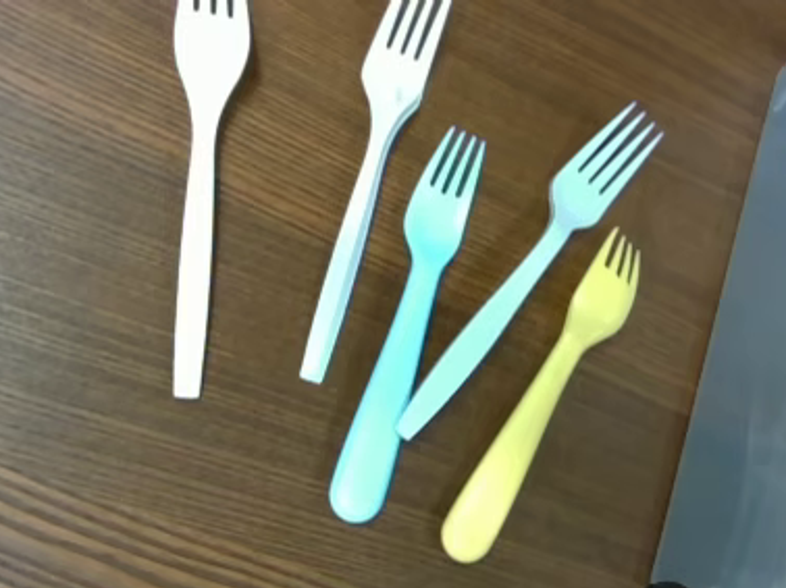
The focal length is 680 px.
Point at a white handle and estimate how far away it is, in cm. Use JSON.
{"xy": [198, 219], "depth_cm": 24.8}
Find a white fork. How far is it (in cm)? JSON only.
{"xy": [211, 42], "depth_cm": 24.7}
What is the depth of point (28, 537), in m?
0.23
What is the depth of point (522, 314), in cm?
28.6
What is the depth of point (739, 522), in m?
0.31
